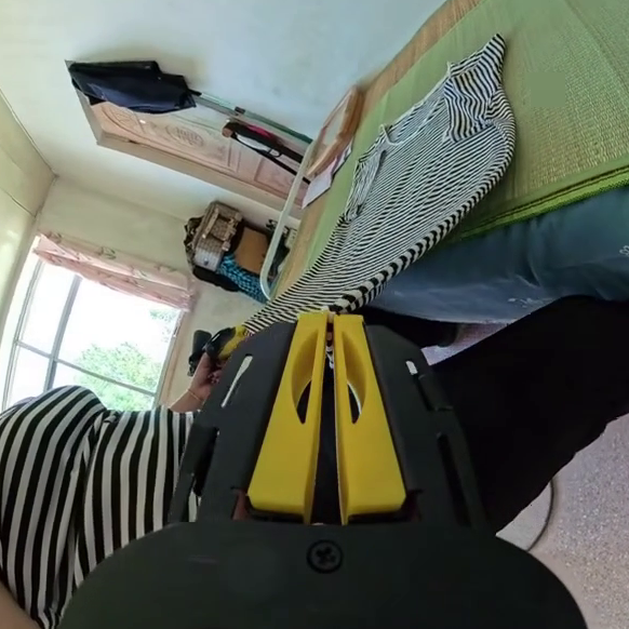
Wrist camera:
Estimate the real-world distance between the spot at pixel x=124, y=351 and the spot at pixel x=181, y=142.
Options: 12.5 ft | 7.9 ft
7.9 ft
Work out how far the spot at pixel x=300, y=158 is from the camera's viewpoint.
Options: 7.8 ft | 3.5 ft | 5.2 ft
5.2 ft
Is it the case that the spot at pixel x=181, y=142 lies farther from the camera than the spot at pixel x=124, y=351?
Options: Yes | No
No
